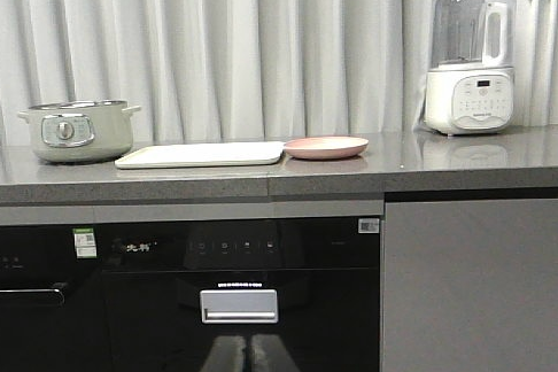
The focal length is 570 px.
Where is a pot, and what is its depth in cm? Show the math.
Location: (82, 130)
Edges: (30, 133), (130, 129)
Size in the image = √((130 - 30)² + (133 - 129)²) = 100 px
Actual size ≈ 23.6 cm
Depth = focal length · actual size / size in the image = 570 · 23.6 / 100 = 134.5 cm
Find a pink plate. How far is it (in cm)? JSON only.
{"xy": [357, 144], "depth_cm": 133.3}
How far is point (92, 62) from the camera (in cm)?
172.4
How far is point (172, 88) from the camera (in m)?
1.713
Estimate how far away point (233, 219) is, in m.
1.158
